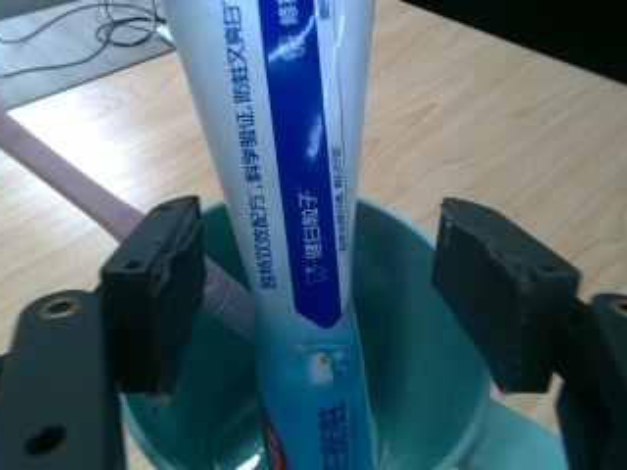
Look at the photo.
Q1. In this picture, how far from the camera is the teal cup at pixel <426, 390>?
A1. Approximately 129 mm

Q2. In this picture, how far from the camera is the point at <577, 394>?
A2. Approximately 69 mm

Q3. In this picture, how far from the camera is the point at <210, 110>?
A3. Approximately 83 mm

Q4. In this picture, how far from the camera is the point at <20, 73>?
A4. Approximately 1415 mm

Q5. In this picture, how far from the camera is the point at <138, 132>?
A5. Approximately 307 mm

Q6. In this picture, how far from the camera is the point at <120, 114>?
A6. Approximately 321 mm

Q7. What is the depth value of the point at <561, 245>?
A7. Approximately 253 mm

